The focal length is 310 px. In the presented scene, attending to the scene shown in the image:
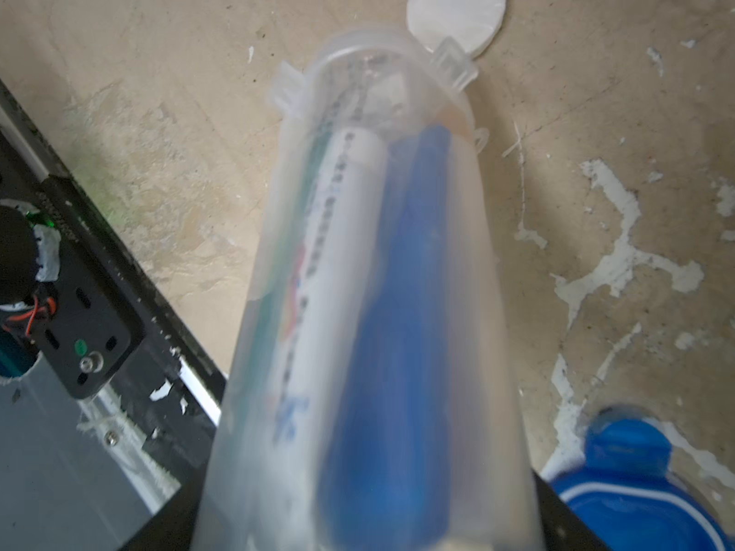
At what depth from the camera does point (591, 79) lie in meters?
0.148

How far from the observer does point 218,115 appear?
0.187 m

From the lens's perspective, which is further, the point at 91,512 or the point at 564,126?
the point at 91,512

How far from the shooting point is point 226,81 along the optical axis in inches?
7.29

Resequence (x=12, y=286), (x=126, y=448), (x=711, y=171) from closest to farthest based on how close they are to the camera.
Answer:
(x=711, y=171) < (x=12, y=286) < (x=126, y=448)

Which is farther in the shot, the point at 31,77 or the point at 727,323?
the point at 31,77

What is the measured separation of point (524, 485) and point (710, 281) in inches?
5.81

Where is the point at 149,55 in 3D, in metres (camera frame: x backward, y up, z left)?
(-0.195, 0.132, 0.141)

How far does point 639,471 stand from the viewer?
14.8 cm

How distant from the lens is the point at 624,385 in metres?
0.152

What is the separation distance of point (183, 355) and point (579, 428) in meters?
0.232

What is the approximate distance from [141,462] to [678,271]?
325mm

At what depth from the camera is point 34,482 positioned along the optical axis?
228mm

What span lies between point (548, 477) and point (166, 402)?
0.232 m

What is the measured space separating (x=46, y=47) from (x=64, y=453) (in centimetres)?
27.1

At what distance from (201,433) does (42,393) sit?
0.435 feet

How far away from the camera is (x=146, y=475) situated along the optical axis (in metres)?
0.206

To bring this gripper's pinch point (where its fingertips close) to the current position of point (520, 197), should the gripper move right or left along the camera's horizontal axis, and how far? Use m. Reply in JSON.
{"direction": "right", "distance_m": 0.078}

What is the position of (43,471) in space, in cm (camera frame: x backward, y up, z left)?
(-22.5, -13.7, 24.3)

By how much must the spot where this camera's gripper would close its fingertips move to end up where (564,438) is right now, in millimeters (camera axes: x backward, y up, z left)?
(-63, -26, -101)

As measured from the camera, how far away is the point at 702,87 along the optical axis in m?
0.139

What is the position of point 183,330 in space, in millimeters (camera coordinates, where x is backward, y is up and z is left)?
(-201, -34, 121)

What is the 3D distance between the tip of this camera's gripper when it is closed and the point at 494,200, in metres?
0.125

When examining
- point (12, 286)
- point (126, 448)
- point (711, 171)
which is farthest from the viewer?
point (126, 448)

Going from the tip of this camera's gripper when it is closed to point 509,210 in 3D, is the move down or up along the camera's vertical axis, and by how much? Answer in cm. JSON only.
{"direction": "up", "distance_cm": 8.1}

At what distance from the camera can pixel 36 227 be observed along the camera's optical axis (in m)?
0.194

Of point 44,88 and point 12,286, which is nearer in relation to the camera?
point 12,286
